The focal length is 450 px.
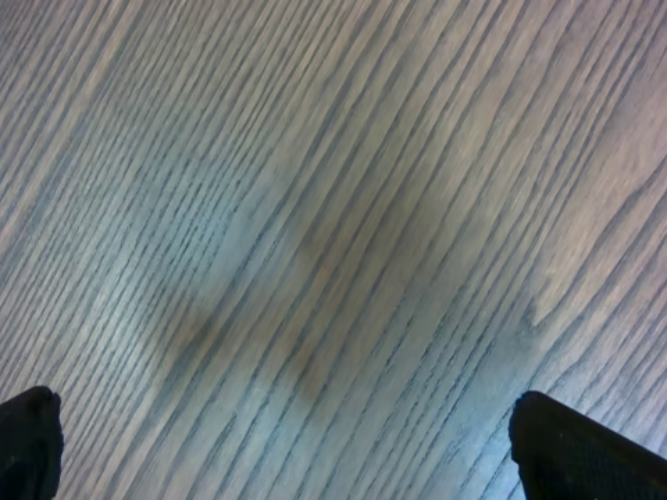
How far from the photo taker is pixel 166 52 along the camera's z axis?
0.18 m

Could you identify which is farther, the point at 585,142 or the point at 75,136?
the point at 585,142

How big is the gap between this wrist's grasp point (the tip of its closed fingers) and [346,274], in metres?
0.10

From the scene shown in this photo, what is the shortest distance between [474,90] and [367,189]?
61 mm

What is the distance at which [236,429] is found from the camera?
0.19m

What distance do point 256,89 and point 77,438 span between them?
164mm

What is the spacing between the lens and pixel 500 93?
0.638ft

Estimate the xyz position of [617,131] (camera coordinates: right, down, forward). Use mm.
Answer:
(120, -50, 200)

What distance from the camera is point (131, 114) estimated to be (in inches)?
7.08

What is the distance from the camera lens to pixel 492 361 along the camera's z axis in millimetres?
196

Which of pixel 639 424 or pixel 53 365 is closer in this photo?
pixel 53 365

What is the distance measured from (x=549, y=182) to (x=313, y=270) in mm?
106

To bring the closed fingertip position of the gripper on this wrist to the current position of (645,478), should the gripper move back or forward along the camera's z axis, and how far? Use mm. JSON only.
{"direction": "back", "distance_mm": 30}

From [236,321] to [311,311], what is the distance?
32 mm

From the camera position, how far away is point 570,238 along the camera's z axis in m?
0.20

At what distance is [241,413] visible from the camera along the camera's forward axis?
0.19 meters

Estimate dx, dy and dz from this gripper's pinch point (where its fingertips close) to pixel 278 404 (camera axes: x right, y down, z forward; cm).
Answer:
(-1.5, 3.1, 9.4)

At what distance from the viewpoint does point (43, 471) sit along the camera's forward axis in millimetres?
83

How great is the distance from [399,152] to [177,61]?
0.327 ft

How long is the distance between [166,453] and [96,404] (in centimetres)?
3.6

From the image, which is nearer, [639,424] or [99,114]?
[99,114]

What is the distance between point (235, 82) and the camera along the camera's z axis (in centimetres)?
18.4

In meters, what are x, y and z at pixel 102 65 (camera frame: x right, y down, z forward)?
(-0.096, -0.076, 0.178)

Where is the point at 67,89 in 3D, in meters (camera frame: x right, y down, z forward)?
(-0.110, -0.067, 0.177)

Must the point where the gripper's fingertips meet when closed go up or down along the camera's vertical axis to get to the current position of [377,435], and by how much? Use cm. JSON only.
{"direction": "down", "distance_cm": 4.4}
